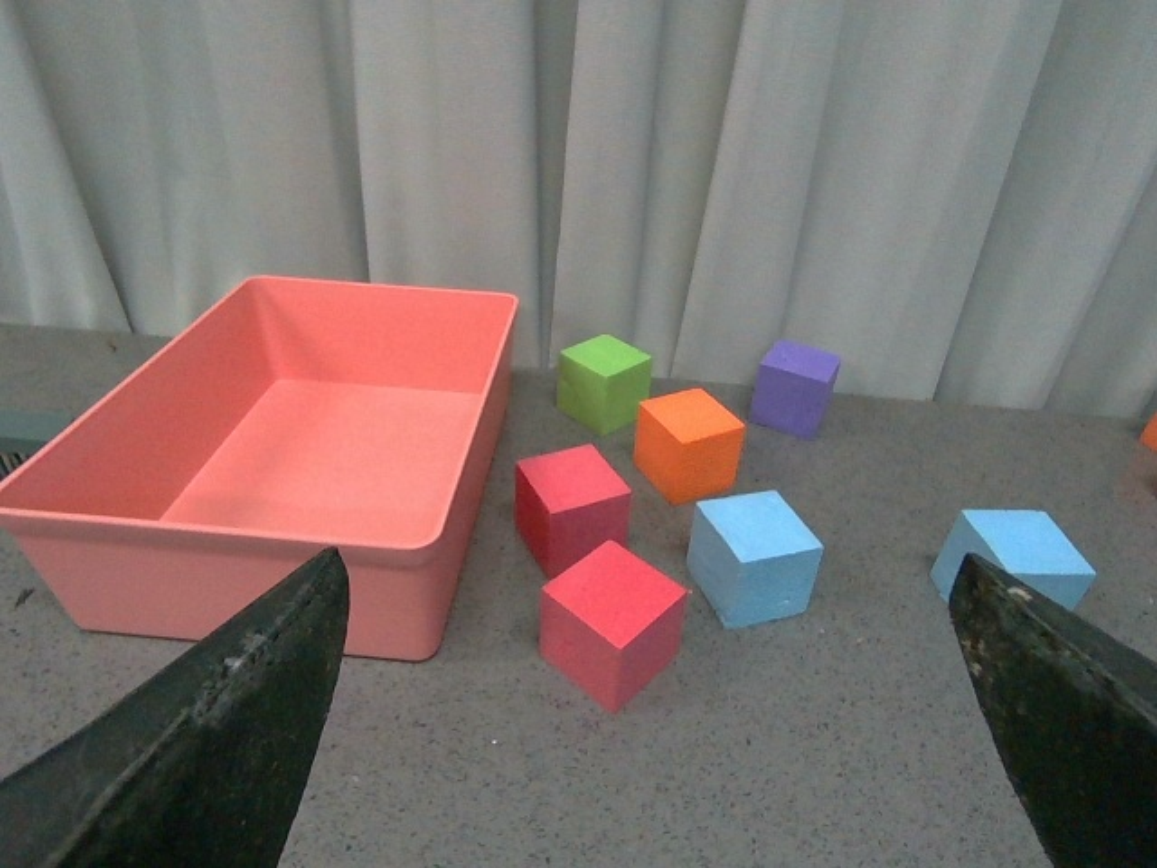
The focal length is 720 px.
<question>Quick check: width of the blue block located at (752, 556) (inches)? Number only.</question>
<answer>3.5</answer>
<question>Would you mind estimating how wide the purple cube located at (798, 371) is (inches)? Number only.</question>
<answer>2.6</answer>
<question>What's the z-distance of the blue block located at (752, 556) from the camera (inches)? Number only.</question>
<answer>17.0</answer>
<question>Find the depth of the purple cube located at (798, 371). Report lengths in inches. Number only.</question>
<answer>24.7</answer>
